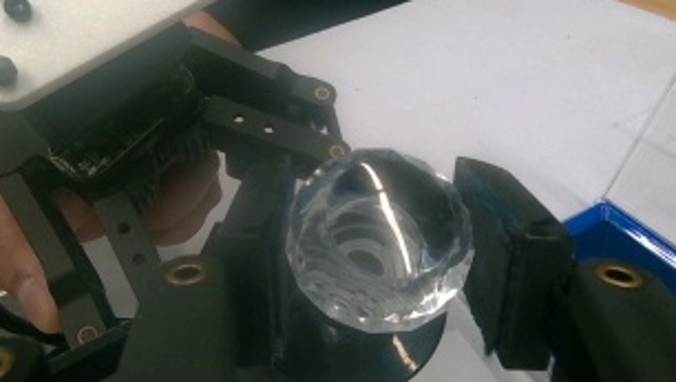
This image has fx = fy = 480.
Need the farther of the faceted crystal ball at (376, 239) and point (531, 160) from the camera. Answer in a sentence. Looking at the faceted crystal ball at (376, 239) and point (531, 160), the one further back is point (531, 160).
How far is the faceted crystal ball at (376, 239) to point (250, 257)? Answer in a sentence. A string stretched from the faceted crystal ball at (376, 239) to point (250, 257) would measure 2.5 centimetres.
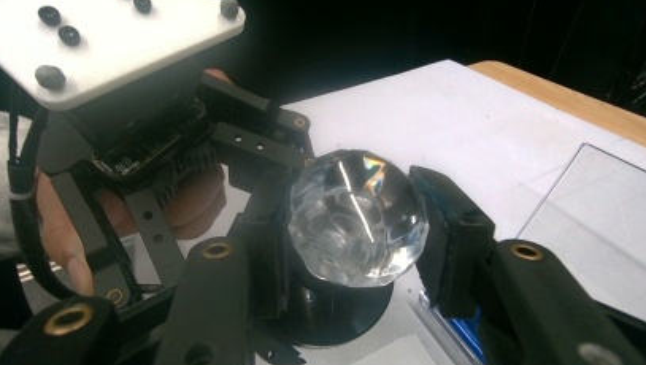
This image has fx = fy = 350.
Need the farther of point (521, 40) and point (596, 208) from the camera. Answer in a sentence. Looking at point (521, 40) and point (596, 208), the one further back is point (521, 40).
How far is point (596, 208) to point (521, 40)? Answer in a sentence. A string stretched from point (596, 208) to point (521, 40) would measure 132.3 centimetres.
